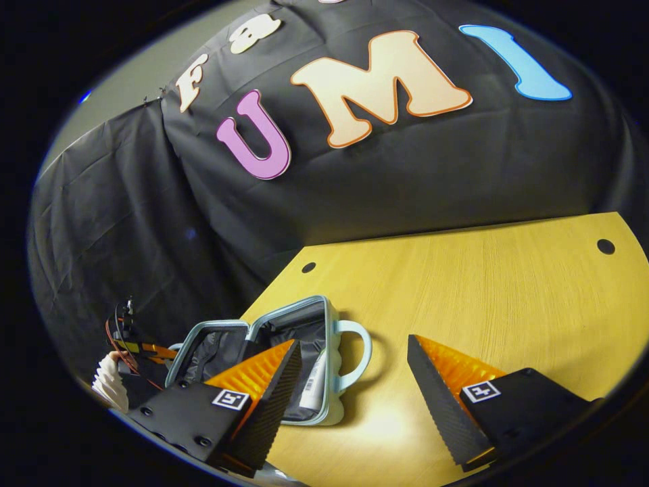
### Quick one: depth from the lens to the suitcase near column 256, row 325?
Approximately 48 centimeters

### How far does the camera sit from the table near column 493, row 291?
Approximately 32 centimeters

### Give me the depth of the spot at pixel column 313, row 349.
Approximately 39 centimeters

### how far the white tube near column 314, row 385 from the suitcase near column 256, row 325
Approximately 25 centimeters

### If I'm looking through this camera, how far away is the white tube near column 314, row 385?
Approximately 29 centimeters

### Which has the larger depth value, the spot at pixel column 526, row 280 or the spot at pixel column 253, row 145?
The spot at pixel column 253, row 145

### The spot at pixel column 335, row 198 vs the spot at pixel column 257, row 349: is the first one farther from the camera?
Yes

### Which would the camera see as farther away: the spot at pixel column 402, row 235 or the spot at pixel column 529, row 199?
The spot at pixel column 402, row 235

